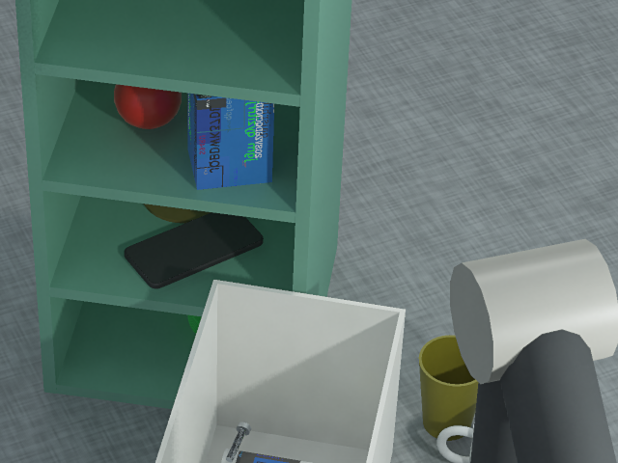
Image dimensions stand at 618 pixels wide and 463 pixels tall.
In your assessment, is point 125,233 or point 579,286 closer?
point 579,286

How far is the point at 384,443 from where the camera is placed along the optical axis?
2174 mm

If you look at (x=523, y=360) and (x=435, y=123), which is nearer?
(x=523, y=360)

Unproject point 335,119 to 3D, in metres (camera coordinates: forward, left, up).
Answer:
(2.298, -0.029, 0.121)

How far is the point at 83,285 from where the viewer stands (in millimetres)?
2265

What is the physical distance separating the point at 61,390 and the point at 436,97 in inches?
27.37

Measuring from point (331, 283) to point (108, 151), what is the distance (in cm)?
42.3

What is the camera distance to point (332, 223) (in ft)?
8.020

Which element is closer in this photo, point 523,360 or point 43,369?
point 523,360

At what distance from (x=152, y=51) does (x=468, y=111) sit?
0.774 meters

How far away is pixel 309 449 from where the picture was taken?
7.618 ft

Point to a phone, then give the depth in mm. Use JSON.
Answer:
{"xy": [192, 248], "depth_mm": 2301}

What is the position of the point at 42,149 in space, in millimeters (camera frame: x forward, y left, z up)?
(2139, 267, 83)

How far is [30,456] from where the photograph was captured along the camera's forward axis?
7.563 feet

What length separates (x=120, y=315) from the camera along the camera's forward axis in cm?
244.6

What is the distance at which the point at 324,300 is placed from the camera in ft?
7.164

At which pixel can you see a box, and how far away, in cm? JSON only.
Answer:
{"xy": [230, 141], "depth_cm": 211.9}

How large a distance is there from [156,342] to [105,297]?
0.566 feet

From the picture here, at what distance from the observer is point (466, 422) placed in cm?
232.7
